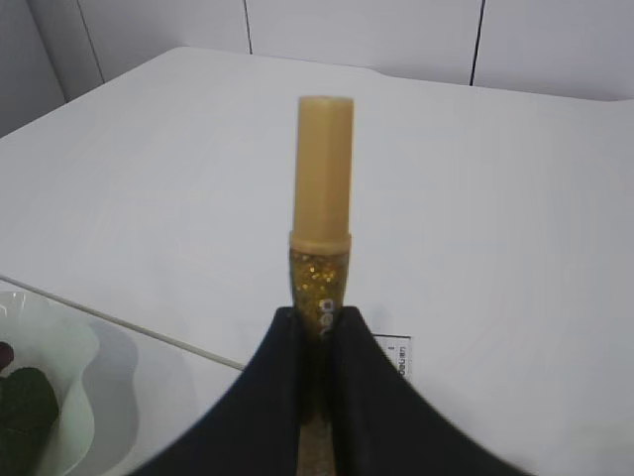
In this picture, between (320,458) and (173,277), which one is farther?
(173,277)

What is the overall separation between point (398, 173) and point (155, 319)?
315 mm

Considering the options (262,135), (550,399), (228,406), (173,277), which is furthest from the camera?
(262,135)

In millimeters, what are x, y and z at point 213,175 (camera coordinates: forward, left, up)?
(588, 128, 54)

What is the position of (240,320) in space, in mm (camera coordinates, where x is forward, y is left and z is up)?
(403, 65, -84)

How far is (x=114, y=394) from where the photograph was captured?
0.35m

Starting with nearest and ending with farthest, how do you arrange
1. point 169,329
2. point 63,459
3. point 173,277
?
point 63,459 → point 169,329 → point 173,277

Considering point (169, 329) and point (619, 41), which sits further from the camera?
point (619, 41)

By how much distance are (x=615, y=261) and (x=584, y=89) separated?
0.39 metres

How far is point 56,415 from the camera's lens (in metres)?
0.33

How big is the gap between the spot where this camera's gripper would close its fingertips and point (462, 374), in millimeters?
266

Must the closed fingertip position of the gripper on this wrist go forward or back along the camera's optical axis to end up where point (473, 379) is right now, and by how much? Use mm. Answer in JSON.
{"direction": "forward", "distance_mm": 226}

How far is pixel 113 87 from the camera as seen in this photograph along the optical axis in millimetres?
831

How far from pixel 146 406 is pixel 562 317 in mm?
321

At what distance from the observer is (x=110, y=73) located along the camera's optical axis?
111.9 cm

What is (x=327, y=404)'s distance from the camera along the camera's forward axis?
0.11 m

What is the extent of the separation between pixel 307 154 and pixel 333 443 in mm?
67

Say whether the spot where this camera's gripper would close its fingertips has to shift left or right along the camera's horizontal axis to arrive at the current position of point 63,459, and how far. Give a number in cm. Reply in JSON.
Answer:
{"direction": "left", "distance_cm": 15.6}

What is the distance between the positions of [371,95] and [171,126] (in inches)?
11.91

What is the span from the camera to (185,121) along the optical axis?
2.332ft

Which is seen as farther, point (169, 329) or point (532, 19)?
point (532, 19)

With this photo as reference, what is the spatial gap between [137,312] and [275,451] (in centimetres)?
38.6

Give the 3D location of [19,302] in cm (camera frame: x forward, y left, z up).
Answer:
(36.2, 22.1, -6.2)

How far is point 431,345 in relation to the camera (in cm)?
37.2

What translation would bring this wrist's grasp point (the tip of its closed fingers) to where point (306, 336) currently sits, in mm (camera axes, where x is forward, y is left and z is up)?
(-14, 2, 0)

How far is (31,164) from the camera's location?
2.087 ft

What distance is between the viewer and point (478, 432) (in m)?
0.32
